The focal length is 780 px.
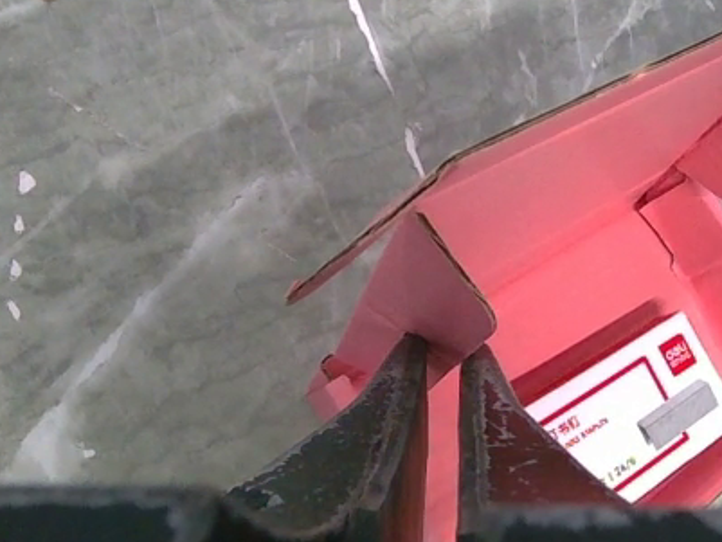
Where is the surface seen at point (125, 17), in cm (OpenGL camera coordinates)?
(-5.9, 6.6, -21.0)

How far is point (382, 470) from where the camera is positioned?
8.5 centimetres

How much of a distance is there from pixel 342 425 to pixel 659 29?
249 mm

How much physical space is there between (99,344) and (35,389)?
0.052ft

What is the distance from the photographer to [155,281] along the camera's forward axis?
0.195m

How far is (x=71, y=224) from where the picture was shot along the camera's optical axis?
0.192 meters

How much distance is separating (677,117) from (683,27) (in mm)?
161

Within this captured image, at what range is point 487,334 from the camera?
123 mm

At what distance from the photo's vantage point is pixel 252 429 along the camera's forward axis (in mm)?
194

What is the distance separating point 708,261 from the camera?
0.228 m

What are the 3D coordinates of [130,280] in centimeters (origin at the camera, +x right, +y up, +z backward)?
(-5.3, -0.2, -19.3)

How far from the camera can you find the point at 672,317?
0.700 feet

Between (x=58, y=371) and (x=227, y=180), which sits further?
(x=227, y=180)

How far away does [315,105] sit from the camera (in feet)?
0.733

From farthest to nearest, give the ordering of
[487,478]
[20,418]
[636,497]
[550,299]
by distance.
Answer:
[550,299]
[636,497]
[20,418]
[487,478]

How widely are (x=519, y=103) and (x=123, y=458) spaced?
0.158 m

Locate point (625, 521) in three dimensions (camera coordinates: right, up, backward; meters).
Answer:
(0.011, -0.011, -0.032)

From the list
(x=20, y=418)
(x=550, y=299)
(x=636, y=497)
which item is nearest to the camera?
(x=20, y=418)

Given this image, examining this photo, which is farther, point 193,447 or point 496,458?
point 193,447

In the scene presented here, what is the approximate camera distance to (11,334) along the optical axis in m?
0.182

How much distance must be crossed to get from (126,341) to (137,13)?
8.6 centimetres

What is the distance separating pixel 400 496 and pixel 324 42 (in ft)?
0.562
